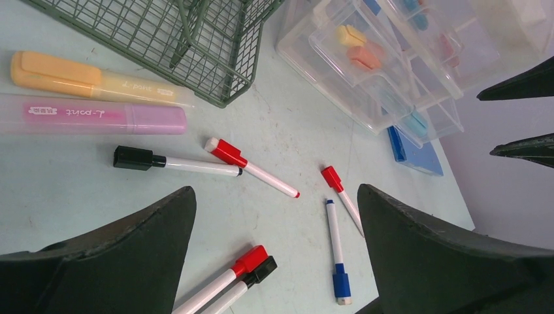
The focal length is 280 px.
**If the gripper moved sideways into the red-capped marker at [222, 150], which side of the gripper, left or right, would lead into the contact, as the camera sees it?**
Left

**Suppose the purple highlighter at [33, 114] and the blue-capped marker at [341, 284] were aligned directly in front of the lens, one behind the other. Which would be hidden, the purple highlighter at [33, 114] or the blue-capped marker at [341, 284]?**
The blue-capped marker

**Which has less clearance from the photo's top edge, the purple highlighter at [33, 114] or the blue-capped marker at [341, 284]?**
The purple highlighter

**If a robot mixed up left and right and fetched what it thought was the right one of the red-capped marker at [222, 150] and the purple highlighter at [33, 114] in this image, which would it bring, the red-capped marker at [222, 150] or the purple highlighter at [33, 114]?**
The purple highlighter

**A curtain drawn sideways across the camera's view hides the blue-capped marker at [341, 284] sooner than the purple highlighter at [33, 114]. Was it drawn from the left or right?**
Right

